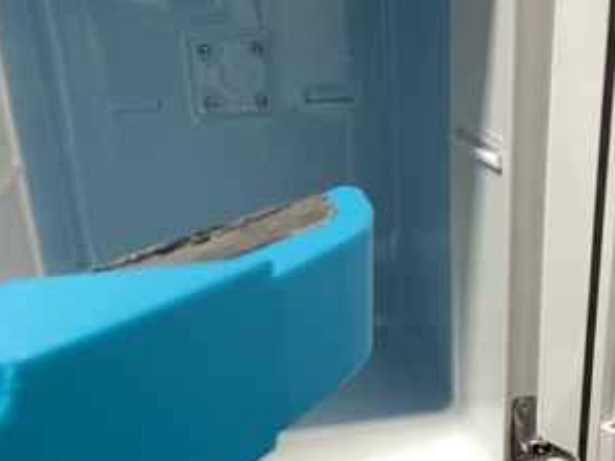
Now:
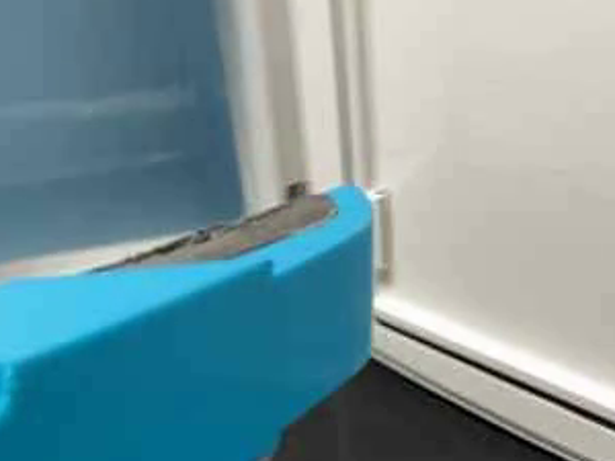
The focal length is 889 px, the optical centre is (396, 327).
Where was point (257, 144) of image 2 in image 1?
[478, 349]
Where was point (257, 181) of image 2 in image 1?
[471, 378]
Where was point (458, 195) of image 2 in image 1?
out of view
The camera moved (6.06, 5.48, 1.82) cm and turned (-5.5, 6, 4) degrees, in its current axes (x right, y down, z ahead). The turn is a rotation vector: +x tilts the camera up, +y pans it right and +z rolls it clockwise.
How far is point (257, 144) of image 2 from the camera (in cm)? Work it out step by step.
In image 1: (478, 349)
Lens distortion: small
With the camera's turn undone = (478, 349) rotated by (5.5, -6, -4) degrees = (383, 261)
Parallax in x = 383 - 257 = 126 px
Pixels from centre = 383 - 396 = -13 px
Depth = (focal length · move right - pixels from centre · move ahead) / parallax = (889 · 6.06 - (-13) · 1.82) / 126 = (5387.34 - (-23.66)) / 126 = 5411 / 126 = 42.9 cm
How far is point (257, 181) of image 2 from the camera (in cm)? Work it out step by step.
In image 1: (471, 378)
Lens distortion: small
With the camera's turn undone = (471, 378) rotated by (5.5, -6, -4) degrees = (378, 290)
Parallax in x = 378 - 257 = 121 px
Pixels from centre = 378 - 396 = -18 px
Depth = (focal length · move right - pixels from centre · move ahead) / parallax = (889 · 6.06 - (-18) · 1.82) / 121 = (5387.34 - (-32.76)) / 121 = 5420.1 / 121 = 44.8 cm
